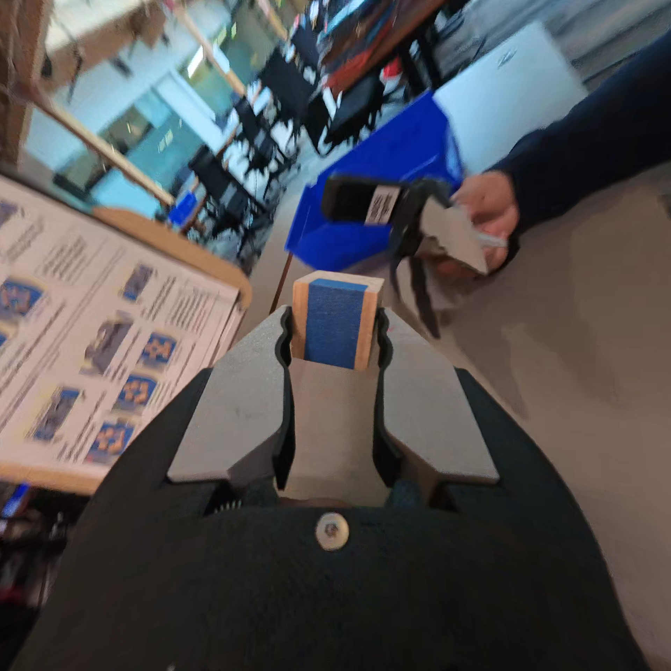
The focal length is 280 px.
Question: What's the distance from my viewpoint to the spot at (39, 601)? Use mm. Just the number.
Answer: 2288

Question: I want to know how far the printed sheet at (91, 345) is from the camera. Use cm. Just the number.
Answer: 33.6

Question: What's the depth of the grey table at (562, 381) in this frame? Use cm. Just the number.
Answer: 24.2

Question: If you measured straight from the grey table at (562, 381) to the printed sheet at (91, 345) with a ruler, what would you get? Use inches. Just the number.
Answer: 19.6

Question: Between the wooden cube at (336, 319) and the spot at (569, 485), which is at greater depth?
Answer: spot at (569, 485)

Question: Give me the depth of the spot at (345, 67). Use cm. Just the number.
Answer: 144.2

